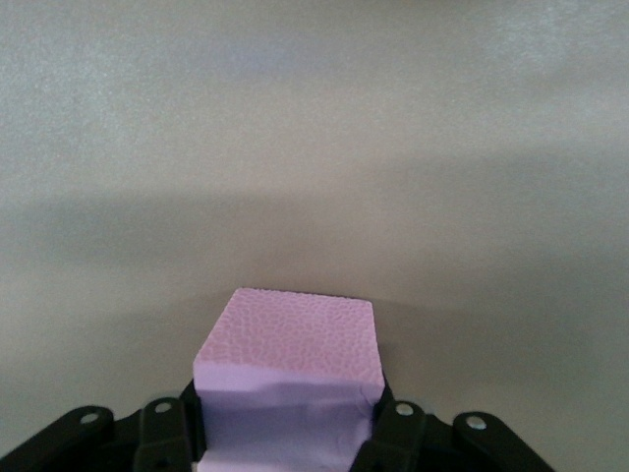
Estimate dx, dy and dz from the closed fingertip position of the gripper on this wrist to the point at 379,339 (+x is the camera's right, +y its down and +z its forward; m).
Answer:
(0.039, -0.016, 0.012)

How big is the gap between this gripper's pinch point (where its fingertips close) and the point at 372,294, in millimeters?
52

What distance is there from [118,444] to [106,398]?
0.10 meters

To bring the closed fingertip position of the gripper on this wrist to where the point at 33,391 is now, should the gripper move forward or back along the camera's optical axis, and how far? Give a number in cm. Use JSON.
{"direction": "forward", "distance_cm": 1.9}

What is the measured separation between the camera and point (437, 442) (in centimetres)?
10.6

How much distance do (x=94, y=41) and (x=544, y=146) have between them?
182 millimetres

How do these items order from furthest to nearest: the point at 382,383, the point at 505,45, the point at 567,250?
the point at 567,250
the point at 505,45
the point at 382,383

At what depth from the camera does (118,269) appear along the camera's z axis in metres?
0.17

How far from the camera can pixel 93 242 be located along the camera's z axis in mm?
164

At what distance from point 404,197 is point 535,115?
2.39 inches

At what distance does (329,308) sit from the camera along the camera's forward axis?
150 mm

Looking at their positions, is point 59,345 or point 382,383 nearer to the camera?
point 382,383

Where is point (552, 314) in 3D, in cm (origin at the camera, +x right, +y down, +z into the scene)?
(10.8, 3.4, 17.4)

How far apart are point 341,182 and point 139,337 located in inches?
4.62

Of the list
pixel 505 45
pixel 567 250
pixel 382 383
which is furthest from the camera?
pixel 567 250

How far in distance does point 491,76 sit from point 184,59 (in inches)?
4.72

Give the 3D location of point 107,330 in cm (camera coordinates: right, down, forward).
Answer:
(-9.7, 4.2, 17.5)

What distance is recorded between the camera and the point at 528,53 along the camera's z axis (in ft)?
0.48

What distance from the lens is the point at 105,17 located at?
0.14 m

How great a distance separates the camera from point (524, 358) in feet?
0.59

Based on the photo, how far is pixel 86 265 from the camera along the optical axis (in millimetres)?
167

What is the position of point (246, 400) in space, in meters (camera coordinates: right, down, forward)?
(-0.022, 0.049, 0.116)

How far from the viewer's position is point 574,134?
0.503 ft

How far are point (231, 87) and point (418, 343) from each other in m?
0.14

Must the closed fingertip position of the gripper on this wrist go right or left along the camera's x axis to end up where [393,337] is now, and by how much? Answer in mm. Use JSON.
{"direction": "right", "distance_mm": 46}

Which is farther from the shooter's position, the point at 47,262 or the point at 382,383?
the point at 47,262
